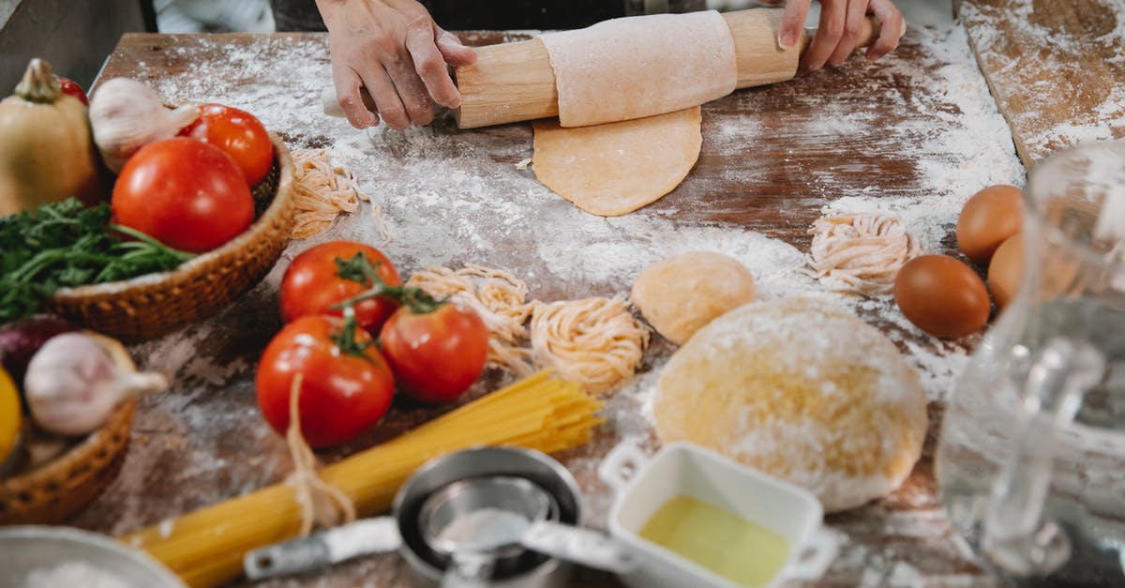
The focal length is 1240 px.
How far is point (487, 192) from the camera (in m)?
0.874
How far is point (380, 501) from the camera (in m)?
0.628
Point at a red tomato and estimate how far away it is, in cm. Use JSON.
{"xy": [184, 195], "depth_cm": 67.7}
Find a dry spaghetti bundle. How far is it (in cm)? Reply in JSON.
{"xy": [371, 474], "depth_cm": 62.2}
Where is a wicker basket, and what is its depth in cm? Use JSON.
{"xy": [192, 278], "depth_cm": 67.3}
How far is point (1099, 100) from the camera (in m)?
0.951
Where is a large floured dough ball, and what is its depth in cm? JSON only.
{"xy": [798, 400], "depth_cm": 63.0}
